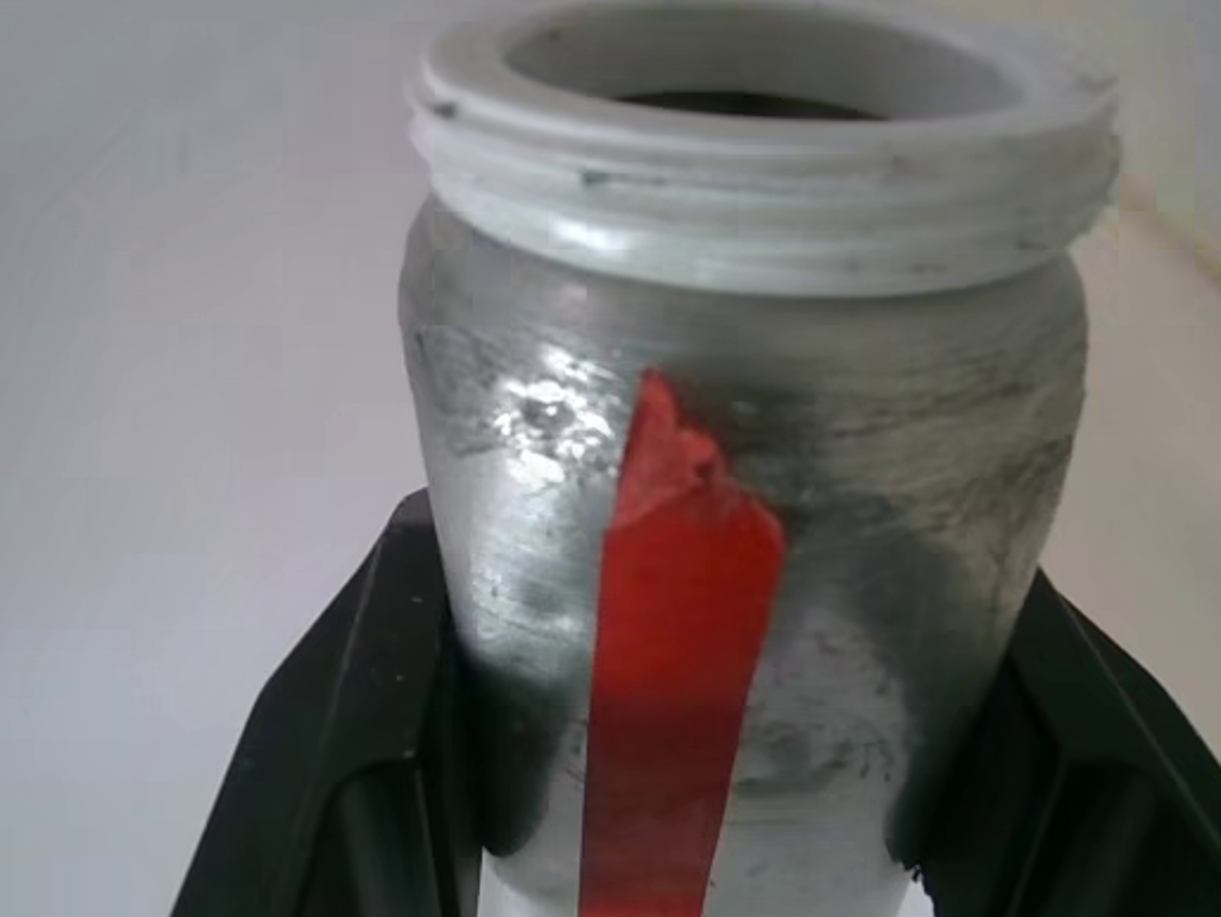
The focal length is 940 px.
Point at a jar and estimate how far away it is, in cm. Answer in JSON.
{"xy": [754, 466], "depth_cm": 5.4}
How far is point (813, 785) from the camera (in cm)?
6.4
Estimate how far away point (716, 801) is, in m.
0.06
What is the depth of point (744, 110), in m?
0.07
